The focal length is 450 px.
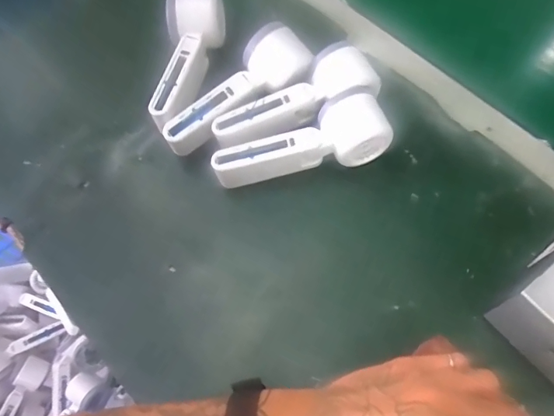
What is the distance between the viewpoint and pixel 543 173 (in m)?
0.424

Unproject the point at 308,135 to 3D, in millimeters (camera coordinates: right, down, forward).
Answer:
(29, -65, 413)

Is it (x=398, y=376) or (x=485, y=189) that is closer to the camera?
(x=398, y=376)

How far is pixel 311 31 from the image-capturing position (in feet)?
1.791

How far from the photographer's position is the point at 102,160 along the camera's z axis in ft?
1.483

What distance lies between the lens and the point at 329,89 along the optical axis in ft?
1.438

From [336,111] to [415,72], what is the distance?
0.425 feet

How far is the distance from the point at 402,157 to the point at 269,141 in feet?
0.441

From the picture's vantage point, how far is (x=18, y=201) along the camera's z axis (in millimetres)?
434

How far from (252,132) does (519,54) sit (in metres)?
1.235

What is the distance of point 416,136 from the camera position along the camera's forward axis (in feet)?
1.472

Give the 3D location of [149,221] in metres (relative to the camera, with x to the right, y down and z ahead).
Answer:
(-0.121, 0.013, 0.429)

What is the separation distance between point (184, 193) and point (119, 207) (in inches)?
2.45

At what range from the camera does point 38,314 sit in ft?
2.688

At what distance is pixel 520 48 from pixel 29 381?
58.60 inches

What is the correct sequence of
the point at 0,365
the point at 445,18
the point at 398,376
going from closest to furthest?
the point at 398,376, the point at 0,365, the point at 445,18

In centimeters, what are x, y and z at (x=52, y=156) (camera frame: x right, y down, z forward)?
(-22.3, -5.0, 45.5)

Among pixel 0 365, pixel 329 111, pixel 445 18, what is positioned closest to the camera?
pixel 329 111

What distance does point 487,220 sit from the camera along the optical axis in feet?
1.333

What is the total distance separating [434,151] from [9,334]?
748 mm

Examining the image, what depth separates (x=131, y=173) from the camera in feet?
1.462

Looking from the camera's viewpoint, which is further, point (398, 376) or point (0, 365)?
point (0, 365)

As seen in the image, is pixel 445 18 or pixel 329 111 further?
pixel 445 18
